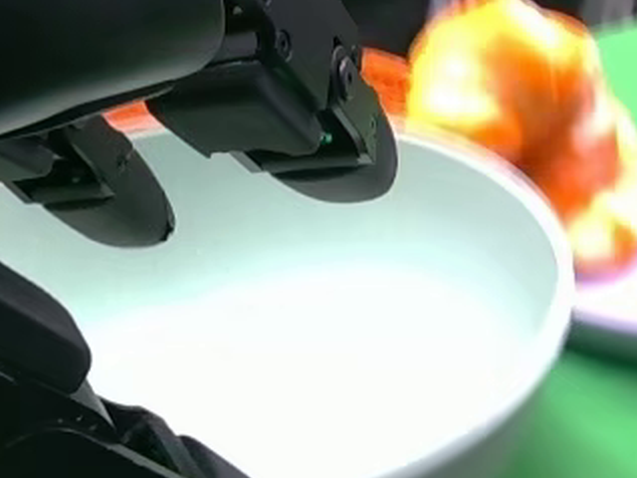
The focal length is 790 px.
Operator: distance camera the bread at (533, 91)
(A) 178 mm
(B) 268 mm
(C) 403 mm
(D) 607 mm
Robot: (C) 403 mm
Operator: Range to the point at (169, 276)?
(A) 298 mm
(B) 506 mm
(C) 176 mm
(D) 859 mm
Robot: (A) 298 mm
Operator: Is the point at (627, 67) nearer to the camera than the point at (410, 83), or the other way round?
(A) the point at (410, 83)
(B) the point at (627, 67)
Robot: (A) the point at (410, 83)
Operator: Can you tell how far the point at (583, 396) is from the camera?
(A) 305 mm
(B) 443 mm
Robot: (A) 305 mm
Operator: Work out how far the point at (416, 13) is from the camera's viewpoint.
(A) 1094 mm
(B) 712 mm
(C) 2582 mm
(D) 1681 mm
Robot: (A) 1094 mm
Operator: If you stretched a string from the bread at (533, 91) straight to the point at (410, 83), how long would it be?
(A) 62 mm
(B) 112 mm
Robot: (A) 62 mm
